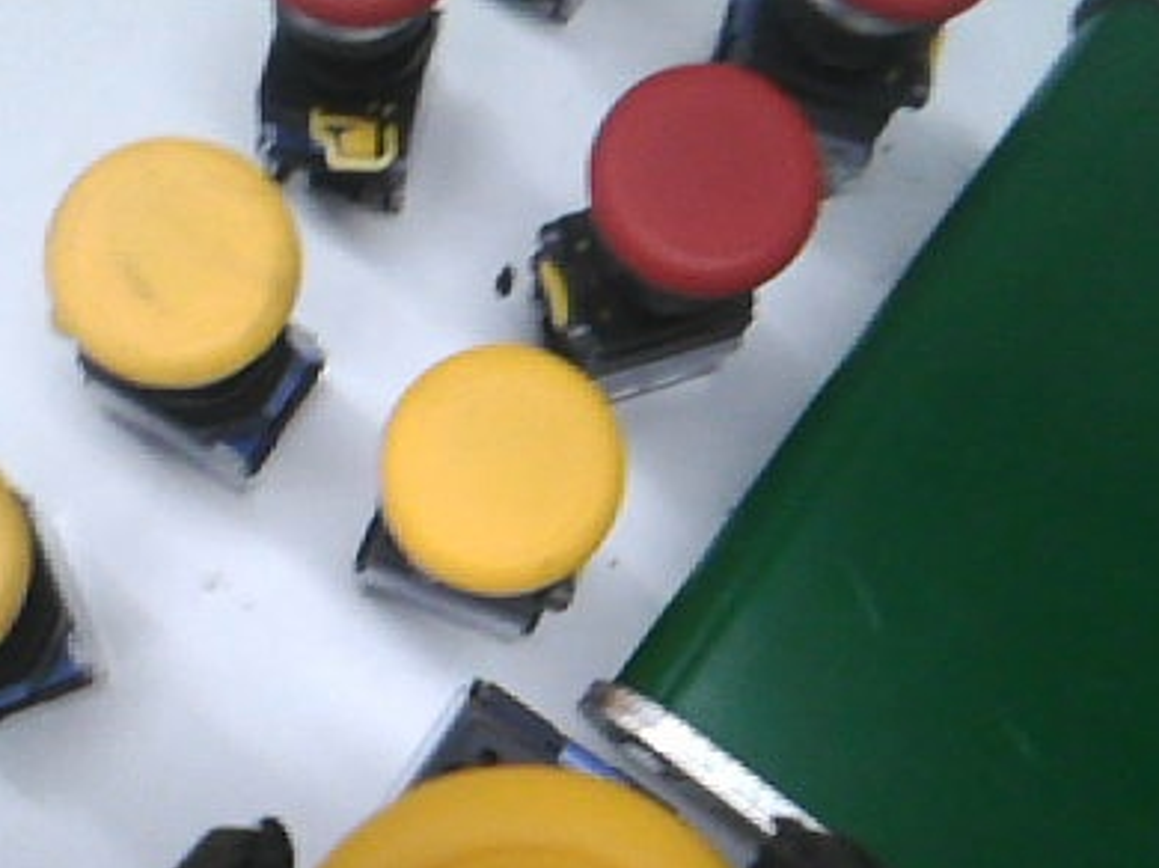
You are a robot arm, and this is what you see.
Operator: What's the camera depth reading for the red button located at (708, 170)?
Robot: 23.1 cm
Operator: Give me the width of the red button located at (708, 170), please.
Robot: 3.7 cm
